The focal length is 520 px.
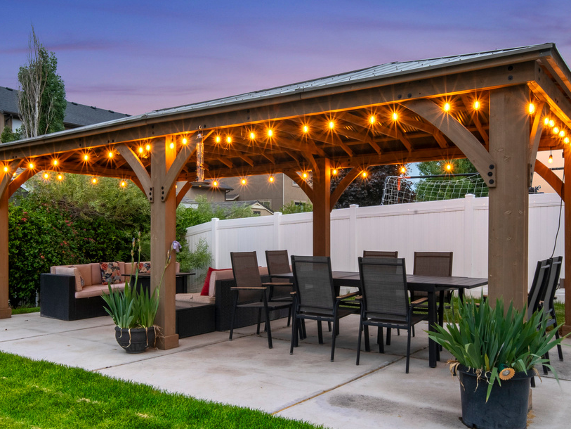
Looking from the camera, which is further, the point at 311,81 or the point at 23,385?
the point at 311,81

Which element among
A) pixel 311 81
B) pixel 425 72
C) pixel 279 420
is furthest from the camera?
pixel 311 81

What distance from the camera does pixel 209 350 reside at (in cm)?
559

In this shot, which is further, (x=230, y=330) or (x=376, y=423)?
(x=230, y=330)

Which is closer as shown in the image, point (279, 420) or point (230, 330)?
point (279, 420)

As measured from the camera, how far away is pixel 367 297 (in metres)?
5.07

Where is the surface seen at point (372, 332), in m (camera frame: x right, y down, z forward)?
(1.13, 1.54, 6.75)

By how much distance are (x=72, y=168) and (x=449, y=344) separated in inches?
286

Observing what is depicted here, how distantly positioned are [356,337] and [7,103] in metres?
19.3

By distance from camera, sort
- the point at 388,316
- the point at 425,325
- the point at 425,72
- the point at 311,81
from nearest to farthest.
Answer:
1. the point at 425,72
2. the point at 388,316
3. the point at 311,81
4. the point at 425,325

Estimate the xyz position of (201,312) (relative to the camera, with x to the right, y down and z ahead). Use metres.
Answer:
(-1.07, 1.25, 6.54)

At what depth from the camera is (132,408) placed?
356 centimetres

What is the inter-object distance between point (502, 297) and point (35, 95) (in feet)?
66.3

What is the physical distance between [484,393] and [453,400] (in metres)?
0.72

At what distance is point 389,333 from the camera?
5976 mm

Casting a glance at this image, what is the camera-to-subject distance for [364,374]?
15.3ft

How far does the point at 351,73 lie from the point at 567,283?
12.1ft

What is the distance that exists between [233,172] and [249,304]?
405cm

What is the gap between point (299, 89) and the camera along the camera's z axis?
476 centimetres

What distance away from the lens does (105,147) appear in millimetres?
6586

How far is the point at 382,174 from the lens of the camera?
19646mm

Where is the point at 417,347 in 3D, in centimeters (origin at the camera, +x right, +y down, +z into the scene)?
(148, 150, 582)

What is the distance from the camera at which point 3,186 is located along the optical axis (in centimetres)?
783
